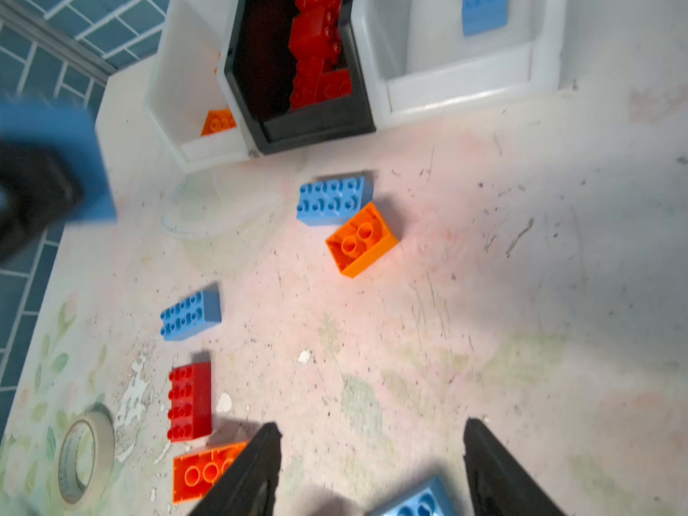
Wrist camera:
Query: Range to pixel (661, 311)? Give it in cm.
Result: 14.5 cm
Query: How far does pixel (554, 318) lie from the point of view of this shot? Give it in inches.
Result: 6.7 in
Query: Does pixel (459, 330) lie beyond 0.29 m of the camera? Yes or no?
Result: no
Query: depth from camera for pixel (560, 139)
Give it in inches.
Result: 7.5 in
